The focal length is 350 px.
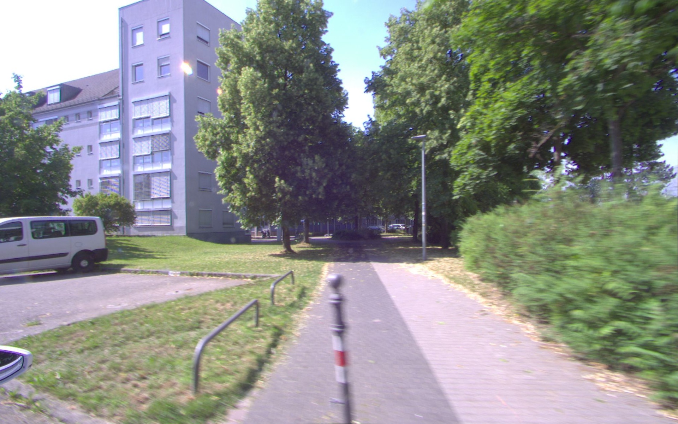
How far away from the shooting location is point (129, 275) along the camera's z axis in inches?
423

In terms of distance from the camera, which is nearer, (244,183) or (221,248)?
(244,183)

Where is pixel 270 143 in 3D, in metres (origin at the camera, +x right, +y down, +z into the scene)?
(-2.79, -2.91, 14.12)

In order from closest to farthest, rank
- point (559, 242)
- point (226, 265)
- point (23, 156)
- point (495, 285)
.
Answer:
point (559, 242) → point (495, 285) → point (226, 265) → point (23, 156)

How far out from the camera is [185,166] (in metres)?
28.3

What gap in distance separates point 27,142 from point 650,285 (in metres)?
22.5

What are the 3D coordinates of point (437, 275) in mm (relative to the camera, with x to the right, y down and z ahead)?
(2738, 1527, 9651)

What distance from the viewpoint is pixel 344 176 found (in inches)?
638

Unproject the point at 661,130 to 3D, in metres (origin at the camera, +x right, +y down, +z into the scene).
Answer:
(11.92, -3.14, 12.82)

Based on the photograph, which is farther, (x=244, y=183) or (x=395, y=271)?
(x=244, y=183)

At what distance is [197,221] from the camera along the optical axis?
29116 mm

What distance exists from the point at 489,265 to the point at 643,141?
13321 mm

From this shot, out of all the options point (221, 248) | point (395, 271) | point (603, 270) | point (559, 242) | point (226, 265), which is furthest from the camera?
point (221, 248)

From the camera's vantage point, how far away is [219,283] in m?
8.63

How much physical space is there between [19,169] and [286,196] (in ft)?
42.5

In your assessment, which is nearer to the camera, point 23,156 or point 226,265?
point 226,265

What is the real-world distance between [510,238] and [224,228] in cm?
2875

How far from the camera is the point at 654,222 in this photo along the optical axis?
13.1ft

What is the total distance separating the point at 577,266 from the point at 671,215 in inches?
44.4

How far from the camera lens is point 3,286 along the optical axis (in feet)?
29.7

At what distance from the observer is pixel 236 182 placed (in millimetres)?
16322

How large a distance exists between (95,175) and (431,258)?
3266cm

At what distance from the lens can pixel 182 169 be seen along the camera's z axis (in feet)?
92.9
